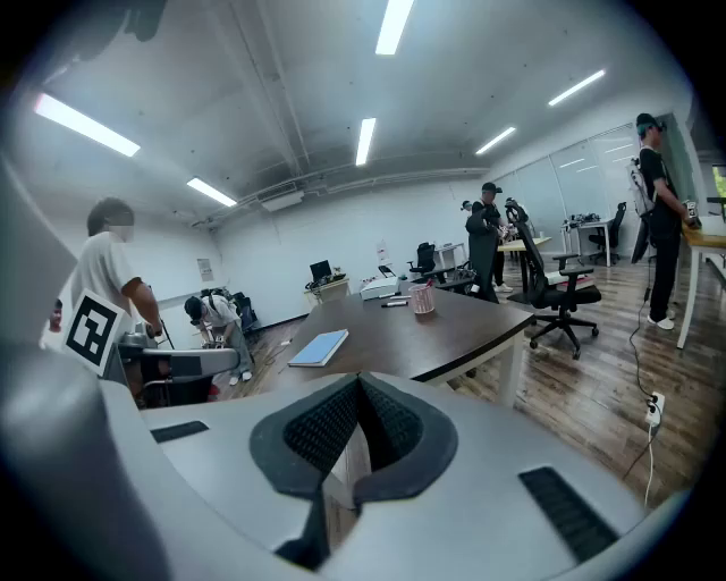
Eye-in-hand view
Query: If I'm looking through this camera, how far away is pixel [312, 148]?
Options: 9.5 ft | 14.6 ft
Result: 9.5 ft
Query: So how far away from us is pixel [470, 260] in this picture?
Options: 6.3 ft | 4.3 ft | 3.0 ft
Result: 4.3 ft
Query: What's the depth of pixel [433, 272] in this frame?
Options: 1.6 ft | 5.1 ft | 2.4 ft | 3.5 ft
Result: 5.1 ft
